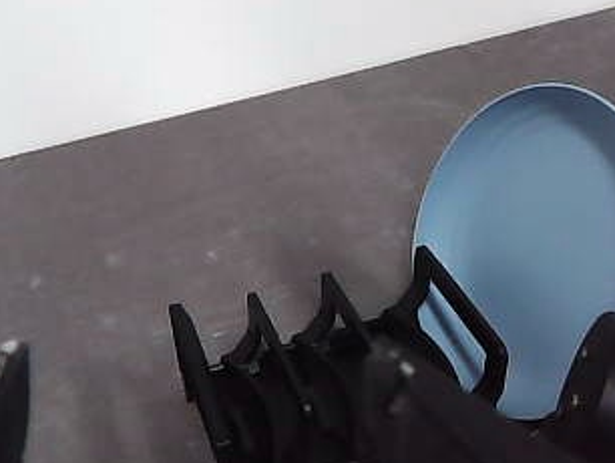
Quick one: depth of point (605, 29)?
about 96.8 cm
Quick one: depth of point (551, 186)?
about 58.7 cm
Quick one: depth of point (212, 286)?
about 70.4 cm
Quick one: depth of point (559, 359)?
about 55.7 cm
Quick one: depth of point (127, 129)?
about 89.0 cm
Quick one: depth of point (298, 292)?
about 69.4 cm
